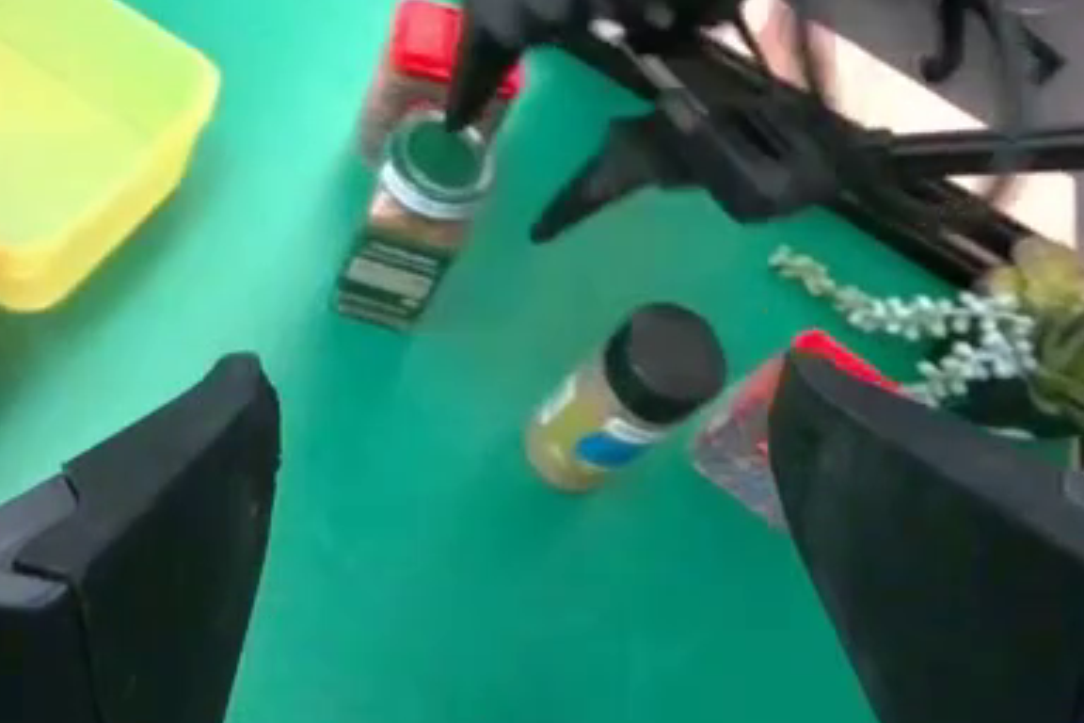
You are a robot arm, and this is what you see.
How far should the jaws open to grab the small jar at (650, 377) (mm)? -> About 40 millimeters, judging by the image.
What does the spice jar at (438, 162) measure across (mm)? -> 40 millimeters, roughly.
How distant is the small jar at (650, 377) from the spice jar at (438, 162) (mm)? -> Around 114 millimeters, point to point.
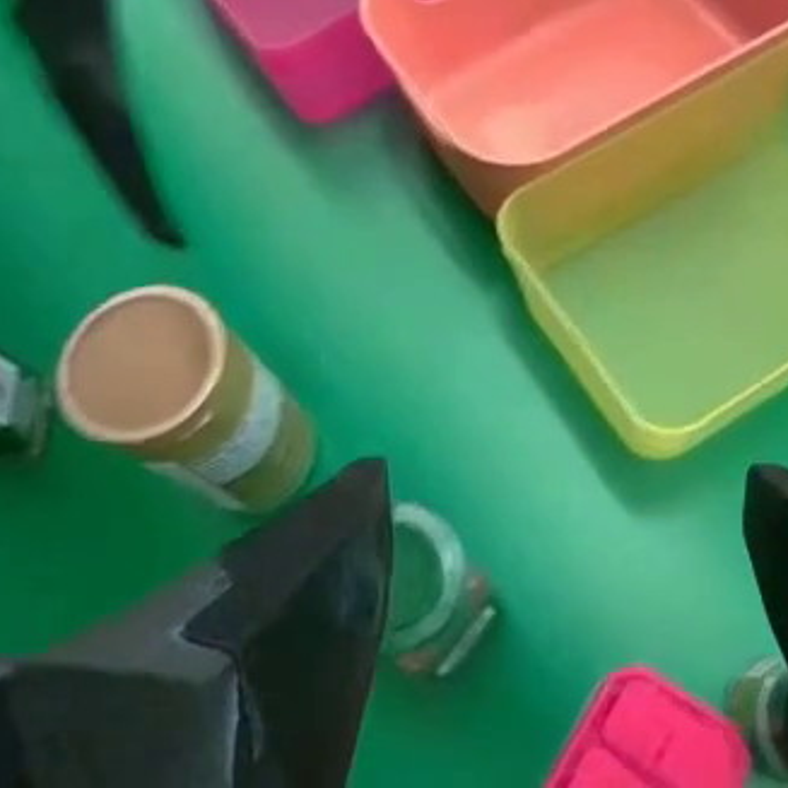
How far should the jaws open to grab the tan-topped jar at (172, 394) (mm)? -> About 54 millimeters, judging by the image.
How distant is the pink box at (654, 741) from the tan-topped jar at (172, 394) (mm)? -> Around 187 millimeters, point to point.
